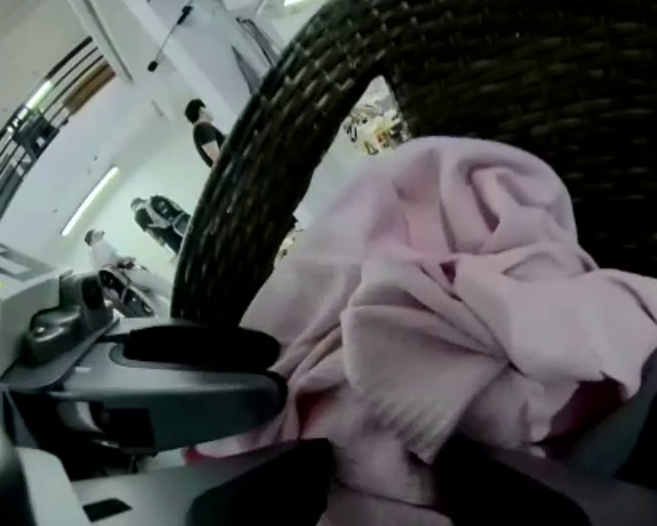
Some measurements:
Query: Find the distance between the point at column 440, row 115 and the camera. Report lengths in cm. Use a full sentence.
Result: The point at column 440, row 115 is at a depth of 12.6 cm.
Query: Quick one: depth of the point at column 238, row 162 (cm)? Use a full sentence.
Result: The range from the camera to the point at column 238, row 162 is 18.2 cm.
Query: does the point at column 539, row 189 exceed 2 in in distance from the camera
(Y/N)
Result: Y
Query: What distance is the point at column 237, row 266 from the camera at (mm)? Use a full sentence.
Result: The camera sees the point at column 237, row 266 at a depth of 204 mm.
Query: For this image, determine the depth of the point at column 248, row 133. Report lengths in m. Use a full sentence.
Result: From the viewpoint of this photo, the point at column 248, row 133 is 0.174 m away.
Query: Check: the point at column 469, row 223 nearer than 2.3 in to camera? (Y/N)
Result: N
